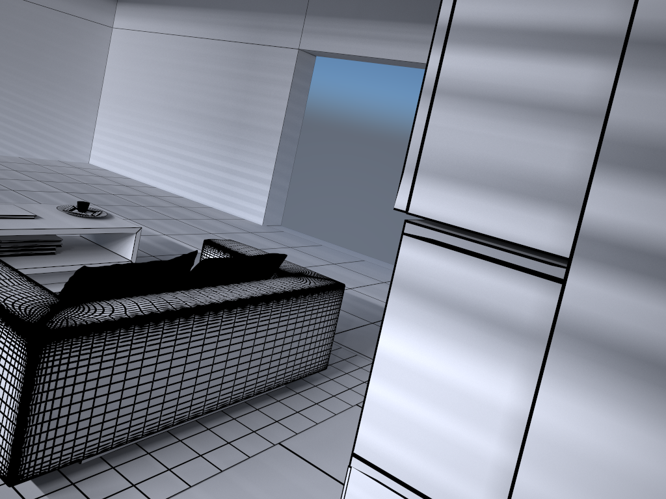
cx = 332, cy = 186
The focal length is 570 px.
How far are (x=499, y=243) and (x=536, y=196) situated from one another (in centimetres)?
10

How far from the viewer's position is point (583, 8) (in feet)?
2.48

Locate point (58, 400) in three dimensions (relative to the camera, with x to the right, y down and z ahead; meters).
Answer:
(-0.84, 0.66, 1.76)

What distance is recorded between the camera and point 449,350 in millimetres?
840

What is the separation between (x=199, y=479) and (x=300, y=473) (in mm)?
394

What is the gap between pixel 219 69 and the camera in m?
7.74

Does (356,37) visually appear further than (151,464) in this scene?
Yes

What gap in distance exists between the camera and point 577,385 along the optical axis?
568 millimetres

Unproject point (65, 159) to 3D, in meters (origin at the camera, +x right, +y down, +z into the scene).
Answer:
(-4.22, -0.41, 9.03)

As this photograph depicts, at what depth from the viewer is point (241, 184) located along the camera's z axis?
741cm

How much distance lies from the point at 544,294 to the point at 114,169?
9.00m

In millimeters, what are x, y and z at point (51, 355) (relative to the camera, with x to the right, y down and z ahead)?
(-840, 507, 1707)

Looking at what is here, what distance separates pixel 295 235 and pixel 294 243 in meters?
0.50

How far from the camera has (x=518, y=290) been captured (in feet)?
2.58

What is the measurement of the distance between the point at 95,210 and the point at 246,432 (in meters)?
2.31

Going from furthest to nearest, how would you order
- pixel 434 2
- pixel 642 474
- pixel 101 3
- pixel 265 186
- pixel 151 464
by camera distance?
pixel 101 3, pixel 265 186, pixel 434 2, pixel 151 464, pixel 642 474

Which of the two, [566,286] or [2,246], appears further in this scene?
[2,246]

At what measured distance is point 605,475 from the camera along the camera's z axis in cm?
55

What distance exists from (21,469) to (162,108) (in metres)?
7.12

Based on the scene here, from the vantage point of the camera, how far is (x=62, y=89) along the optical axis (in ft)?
28.7

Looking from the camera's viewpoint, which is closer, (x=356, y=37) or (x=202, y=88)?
(x=356, y=37)

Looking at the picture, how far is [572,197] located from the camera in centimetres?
75

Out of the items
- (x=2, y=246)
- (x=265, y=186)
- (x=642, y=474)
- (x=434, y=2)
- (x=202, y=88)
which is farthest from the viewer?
(x=202, y=88)
